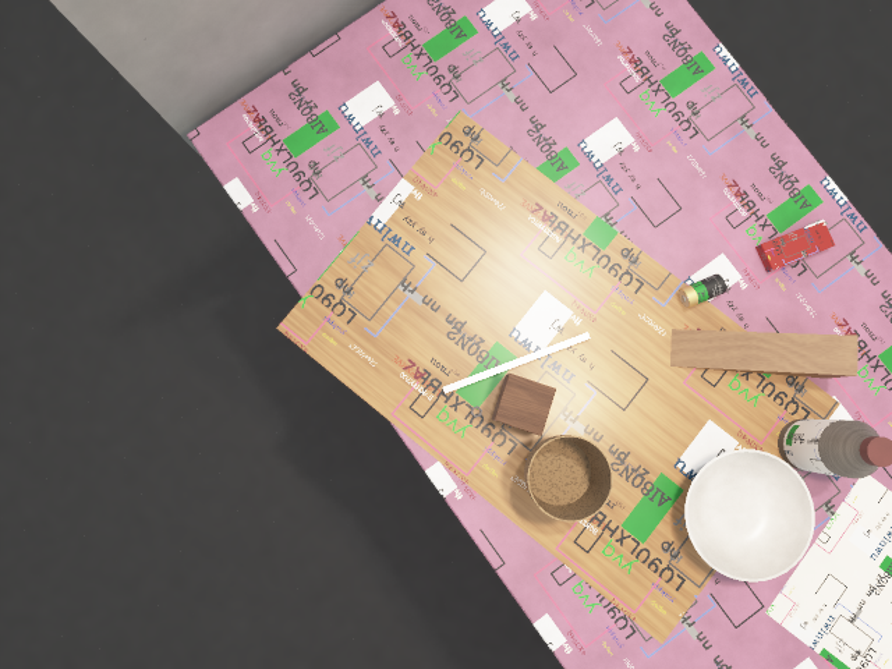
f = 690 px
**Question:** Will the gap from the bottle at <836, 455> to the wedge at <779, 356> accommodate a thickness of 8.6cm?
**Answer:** no

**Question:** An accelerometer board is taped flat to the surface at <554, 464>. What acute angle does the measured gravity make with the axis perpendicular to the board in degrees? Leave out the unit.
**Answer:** 0

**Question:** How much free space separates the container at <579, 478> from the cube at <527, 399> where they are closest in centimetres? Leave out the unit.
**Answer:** 0.6

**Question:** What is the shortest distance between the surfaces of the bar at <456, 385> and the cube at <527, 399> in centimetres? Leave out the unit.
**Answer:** 0.6

